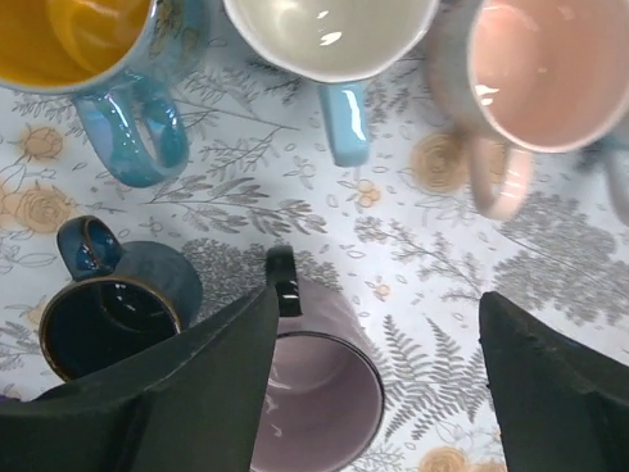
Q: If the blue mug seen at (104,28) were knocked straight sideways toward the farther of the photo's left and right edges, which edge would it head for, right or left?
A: right
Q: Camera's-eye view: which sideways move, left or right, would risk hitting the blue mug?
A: left
